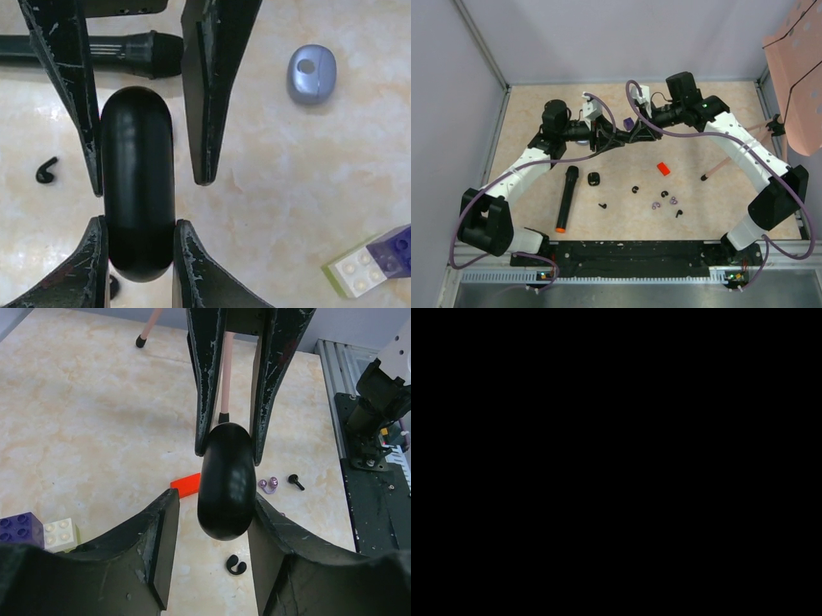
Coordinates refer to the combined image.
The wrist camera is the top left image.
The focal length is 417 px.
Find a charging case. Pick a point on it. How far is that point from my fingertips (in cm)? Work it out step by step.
Where the fingertips would meet: at (147, 229), depth ≈ 14.9 cm
Charging case: at (136, 160), depth ≈ 13.2 cm
Ahead = object depth - fingertip depth = 13.2 - 14.9 = -1.7 cm
Right of the fingertips ≈ -0.3 cm
Down from the fingertips ≈ -2.4 cm
Distance = √(ahead² + right² + down²) = √((-1.7)² + (-0.3)² + (-2.4)²) = 3.0 cm
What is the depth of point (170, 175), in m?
0.138
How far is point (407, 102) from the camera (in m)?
0.431
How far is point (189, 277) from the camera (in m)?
0.094
